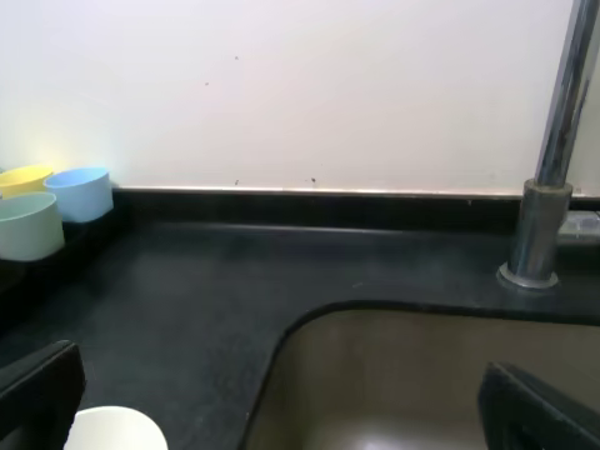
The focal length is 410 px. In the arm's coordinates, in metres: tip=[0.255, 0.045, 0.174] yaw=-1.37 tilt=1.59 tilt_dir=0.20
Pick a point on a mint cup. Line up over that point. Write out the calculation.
Mint cup: pixel (20, 220)
Spot straight below the gripper: below the image
Error right in the image ≈ -0.272 m
Error up in the image ≈ 0.285 m
Image right, in the arm's axes = (cos(yaw), sin(yaw)) = (cos(-1.37), sin(-1.37)) = (0.199, -0.980)
Image up, in the arm's axes = (-sin(yaw), cos(yaw)) = (0.980, 0.199)
Move = error right × image right + error up × image up = -0.272 × (0.199, -0.980) + 0.285 × (0.980, 0.199) = (0.225, 0.323) m
Target = tip + move = (0.255, 0.045) + (0.225, 0.323) = (0.480, 0.368) m
Distance to move = √(0.225² + 0.323²) = 0.394 m
Already lined up (within 0.02 m)? 0.394 ≥ 0.02, so no
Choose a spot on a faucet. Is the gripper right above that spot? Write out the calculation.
Faucet: pixel (528, 269)
Spot straight below the gripper: below the image
Error right in the image ≈ 0.207 m
Error up in the image ≈ 0.248 m
Image right, in the arm's axes = (cos(yaw), sin(yaw)) = (cos(-1.37), sin(-1.37)) = (0.199, -0.980)
Image up, in the arm's axes = (-sin(yaw), cos(yaw)) = (0.980, 0.199)
Move = error right × image right + error up × image up = 0.207 × (0.199, -0.980) + 0.248 × (0.980, 0.199) = (0.284, -0.154) m
Target = tip + move = (0.255, 0.045) + (0.284, -0.154) = (0.539, -0.109) m
Distance to move = √(0.284² + (-0.154)²) = 0.323 m
Lined up (within 0.02 m)? 0.323 ≥ 0.02, so no
